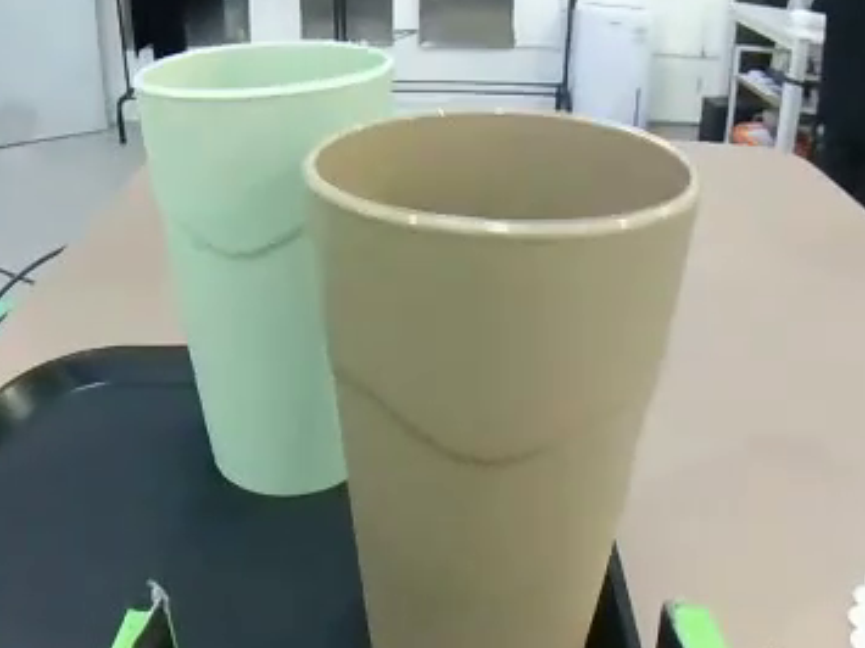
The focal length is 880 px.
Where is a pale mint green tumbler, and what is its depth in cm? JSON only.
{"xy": [237, 115], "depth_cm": 24.4}
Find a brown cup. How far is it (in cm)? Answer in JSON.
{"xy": [503, 249], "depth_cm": 15.1}
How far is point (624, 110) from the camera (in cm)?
373.7
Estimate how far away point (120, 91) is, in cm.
363.4
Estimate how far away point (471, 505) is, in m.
0.190
